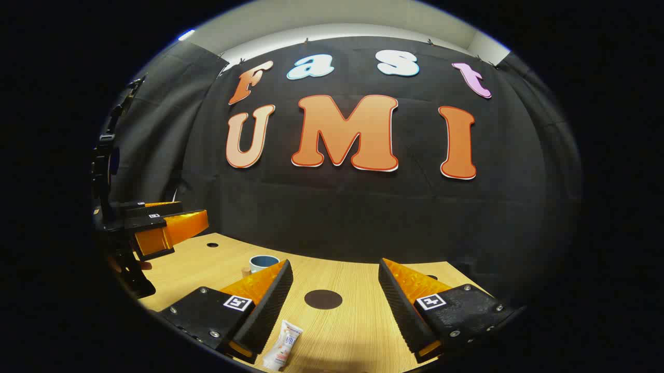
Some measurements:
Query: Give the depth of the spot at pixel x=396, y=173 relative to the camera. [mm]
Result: 471 millimetres
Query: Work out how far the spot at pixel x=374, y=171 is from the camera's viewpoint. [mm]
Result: 487 millimetres
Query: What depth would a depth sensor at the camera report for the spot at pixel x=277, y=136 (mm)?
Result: 565 millimetres
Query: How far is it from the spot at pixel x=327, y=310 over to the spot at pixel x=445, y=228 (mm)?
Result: 451 millimetres
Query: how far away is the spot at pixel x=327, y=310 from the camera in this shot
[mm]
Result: 272 millimetres
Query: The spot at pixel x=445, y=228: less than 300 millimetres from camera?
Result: nope
